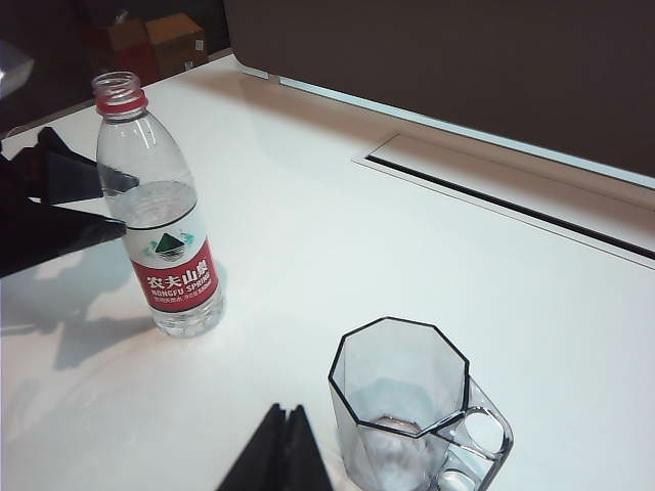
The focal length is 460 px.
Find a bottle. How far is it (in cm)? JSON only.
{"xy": [146, 181], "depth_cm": 31.0}
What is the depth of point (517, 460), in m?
0.327
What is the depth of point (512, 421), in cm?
35.0
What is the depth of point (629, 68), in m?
0.505
